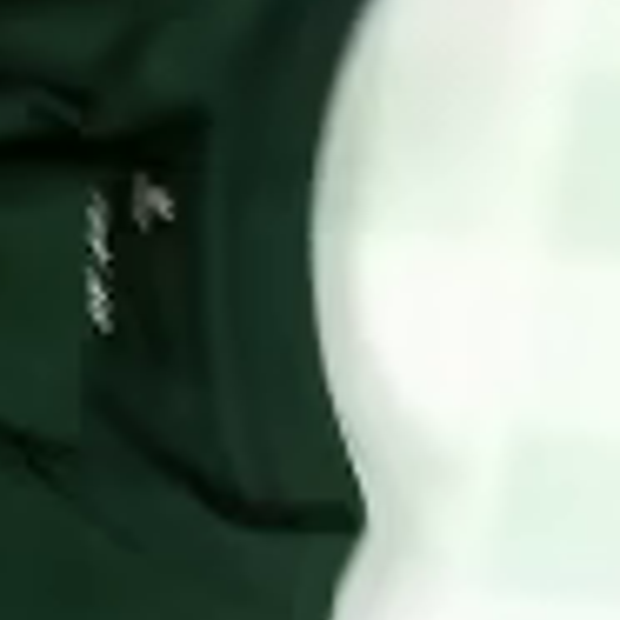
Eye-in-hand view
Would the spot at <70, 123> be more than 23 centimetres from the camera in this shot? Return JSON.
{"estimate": true}
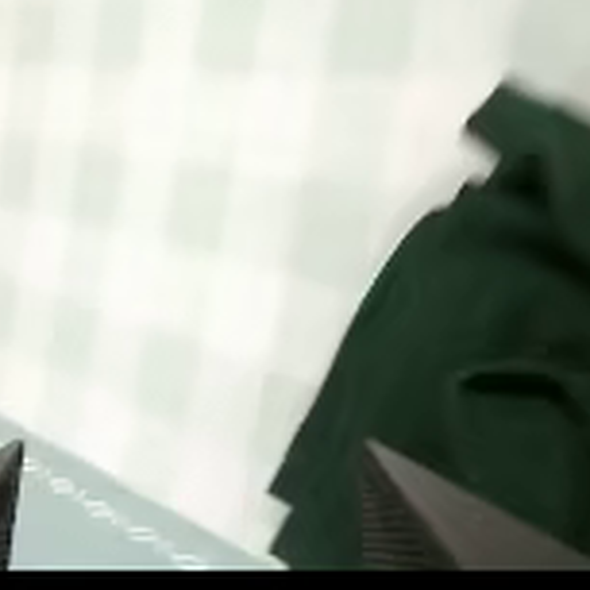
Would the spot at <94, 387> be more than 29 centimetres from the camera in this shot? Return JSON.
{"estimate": true}
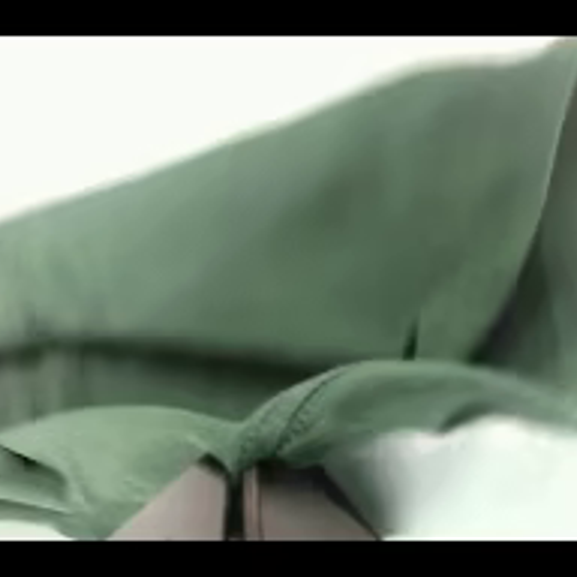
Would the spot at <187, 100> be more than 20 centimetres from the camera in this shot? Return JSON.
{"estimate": true}
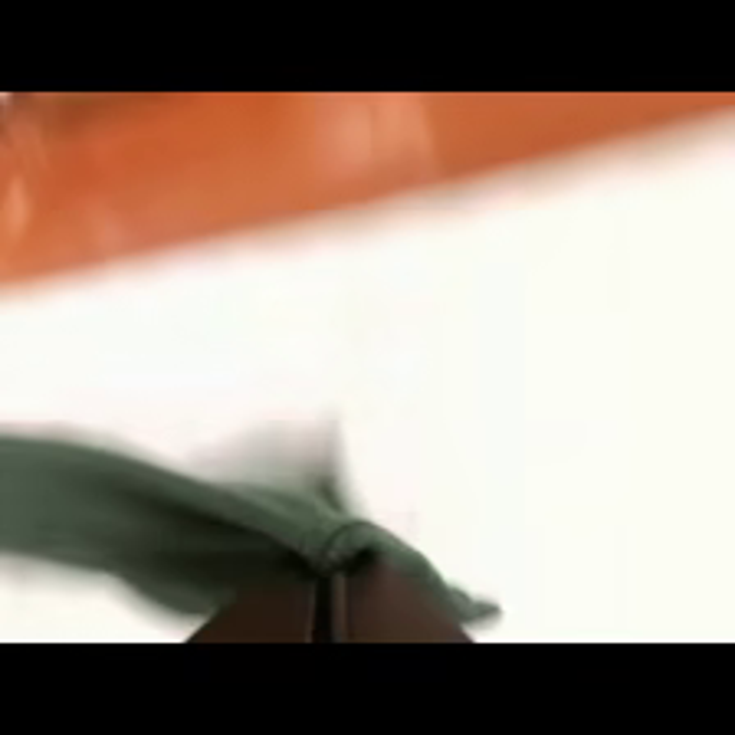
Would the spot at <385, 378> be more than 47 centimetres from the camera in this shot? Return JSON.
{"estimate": true}
